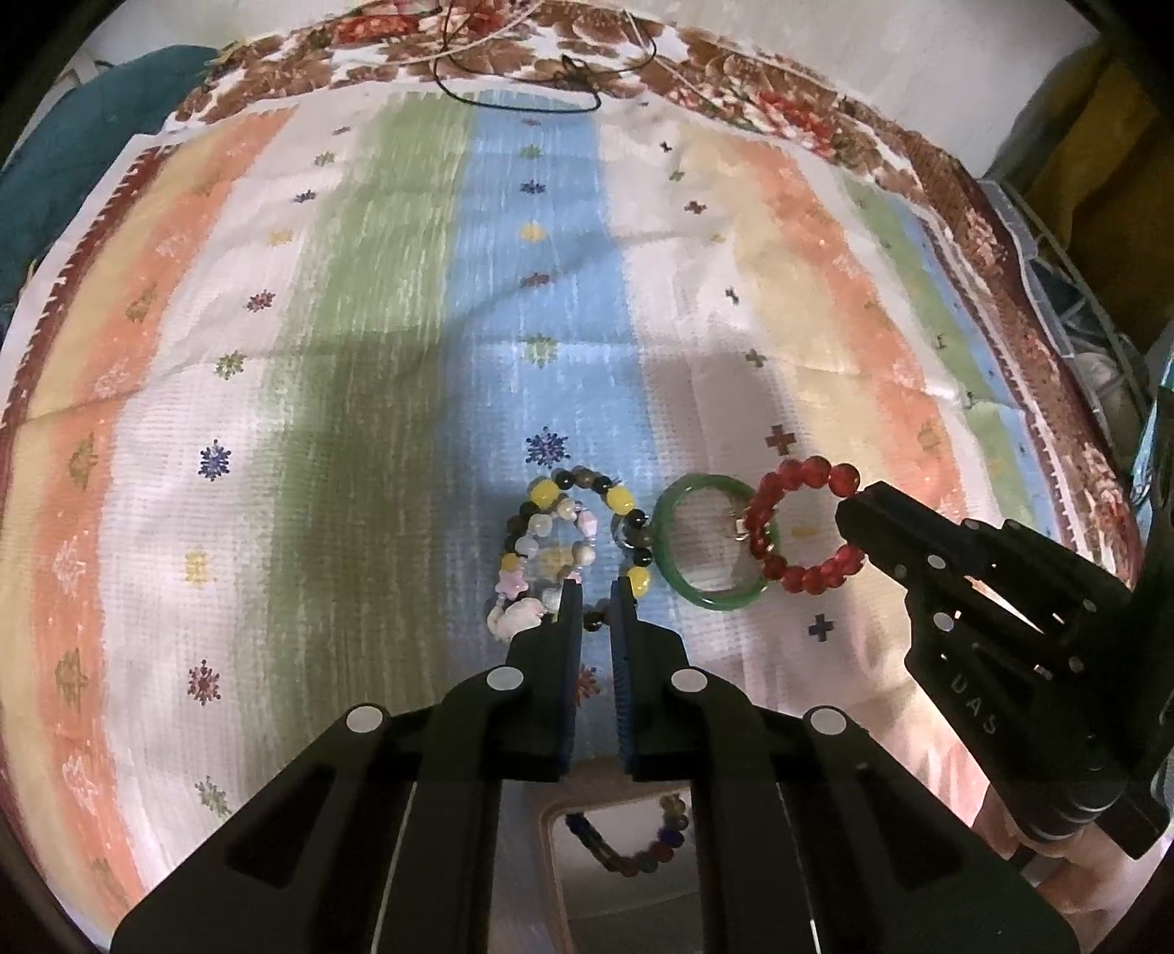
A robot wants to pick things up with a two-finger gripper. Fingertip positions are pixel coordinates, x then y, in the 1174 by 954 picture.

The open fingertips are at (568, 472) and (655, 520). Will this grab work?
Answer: No

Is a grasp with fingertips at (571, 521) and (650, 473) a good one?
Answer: Yes

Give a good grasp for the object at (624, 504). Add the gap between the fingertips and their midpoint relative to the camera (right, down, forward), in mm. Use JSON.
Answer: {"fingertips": [[593, 521], [639, 484]], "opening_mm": 33, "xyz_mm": [11, 9, 225]}

